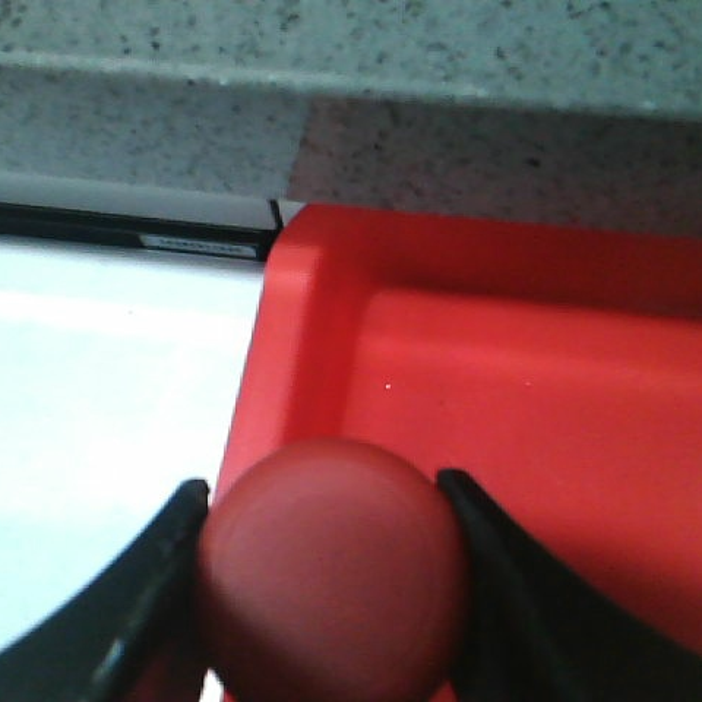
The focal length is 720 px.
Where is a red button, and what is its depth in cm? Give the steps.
Location: (329, 572)
Endpoints: (201, 571), (467, 571)
Apparent span = 467 - 201 = 266 px
Real span ~ 3.3 cm
Depth = focal length * real span / apparent span = 720 * 3.3 / 266 = 8.9 cm
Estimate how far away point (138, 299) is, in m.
0.226
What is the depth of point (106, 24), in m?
0.141
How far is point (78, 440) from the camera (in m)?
0.209
